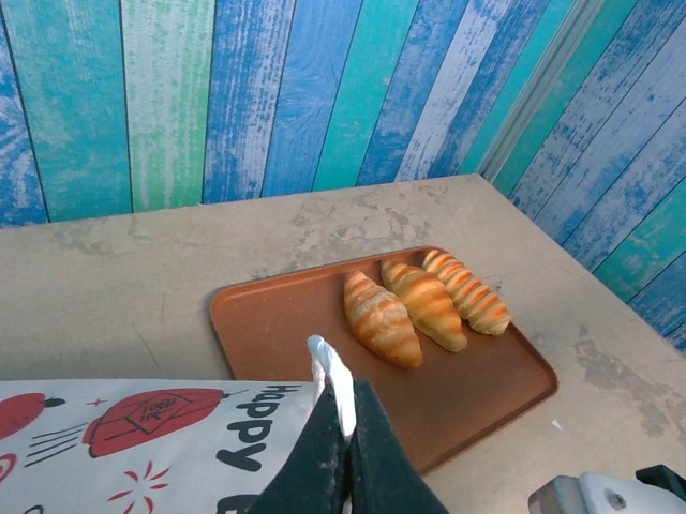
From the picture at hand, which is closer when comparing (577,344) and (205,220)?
(205,220)

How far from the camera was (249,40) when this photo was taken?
494 mm

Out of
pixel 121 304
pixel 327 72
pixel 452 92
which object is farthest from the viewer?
pixel 452 92

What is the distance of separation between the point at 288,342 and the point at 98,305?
202 mm

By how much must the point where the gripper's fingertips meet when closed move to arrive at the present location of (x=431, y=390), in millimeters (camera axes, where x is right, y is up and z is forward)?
(97, -118, 378)

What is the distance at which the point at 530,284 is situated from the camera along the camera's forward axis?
683 millimetres

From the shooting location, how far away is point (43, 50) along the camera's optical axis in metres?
0.40

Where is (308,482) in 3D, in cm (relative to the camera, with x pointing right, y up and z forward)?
(-0.5, -3.0, 5.6)

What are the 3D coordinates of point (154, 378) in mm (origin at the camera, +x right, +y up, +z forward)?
(-180, -115, 395)

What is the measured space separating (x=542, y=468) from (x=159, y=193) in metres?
0.57

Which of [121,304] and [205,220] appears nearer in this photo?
[121,304]

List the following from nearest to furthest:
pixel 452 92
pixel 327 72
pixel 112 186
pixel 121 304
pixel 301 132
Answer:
pixel 121 304, pixel 112 186, pixel 327 72, pixel 301 132, pixel 452 92

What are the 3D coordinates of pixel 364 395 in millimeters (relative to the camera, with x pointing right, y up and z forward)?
(4, -27, 82)

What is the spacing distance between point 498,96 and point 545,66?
0.336 ft

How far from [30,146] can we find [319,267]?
0.35 meters

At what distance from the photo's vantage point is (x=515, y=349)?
558 millimetres

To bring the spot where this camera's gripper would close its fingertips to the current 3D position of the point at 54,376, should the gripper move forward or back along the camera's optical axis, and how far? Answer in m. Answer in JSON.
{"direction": "forward", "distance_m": 0.274}

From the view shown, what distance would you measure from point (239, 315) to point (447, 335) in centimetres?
25.0

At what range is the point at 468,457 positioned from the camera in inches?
16.94

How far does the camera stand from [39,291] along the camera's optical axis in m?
0.42

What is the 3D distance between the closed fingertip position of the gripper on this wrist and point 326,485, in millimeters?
40

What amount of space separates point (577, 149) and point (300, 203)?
0.55 metres

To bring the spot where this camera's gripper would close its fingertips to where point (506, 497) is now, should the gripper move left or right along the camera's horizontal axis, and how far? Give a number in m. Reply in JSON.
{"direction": "right", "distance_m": 0.160}

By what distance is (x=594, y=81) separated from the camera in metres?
0.76

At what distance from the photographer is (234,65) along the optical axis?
505 mm

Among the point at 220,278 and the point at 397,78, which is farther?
the point at 397,78

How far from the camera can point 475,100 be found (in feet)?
2.58
